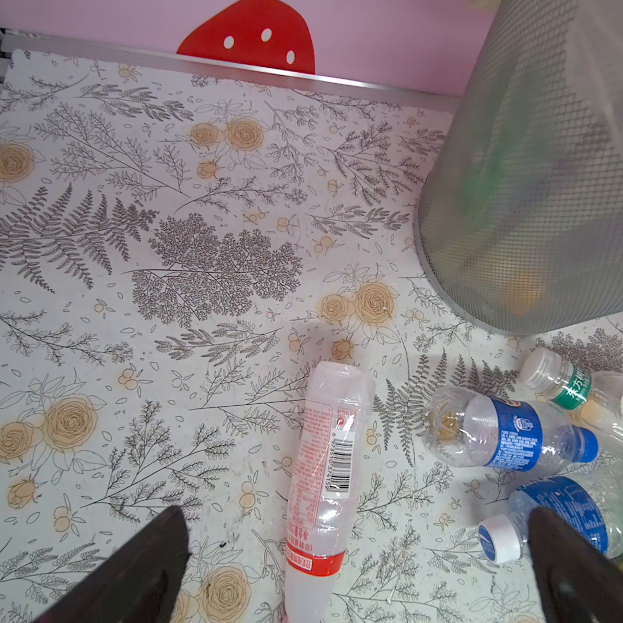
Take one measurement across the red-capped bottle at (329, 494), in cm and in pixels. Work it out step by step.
True size ≈ 5.1 cm
Opposite edges: (290, 488), (356, 499)
Apparent size = √((356 − 290)² + (499 − 488)²) = 67 px
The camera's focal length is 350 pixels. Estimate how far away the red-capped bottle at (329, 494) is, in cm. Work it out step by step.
Depth = focal length × true size ÷ apparent size = 350 × 5.1 ÷ 67 = 26.6 cm
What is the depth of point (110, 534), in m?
0.277
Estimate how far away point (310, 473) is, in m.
0.262
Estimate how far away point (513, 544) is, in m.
0.280
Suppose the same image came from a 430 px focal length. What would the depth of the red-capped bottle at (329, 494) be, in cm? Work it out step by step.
Depth = focal length × true size ÷ apparent size = 430 × 5.1 ÷ 67 = 32.7 cm
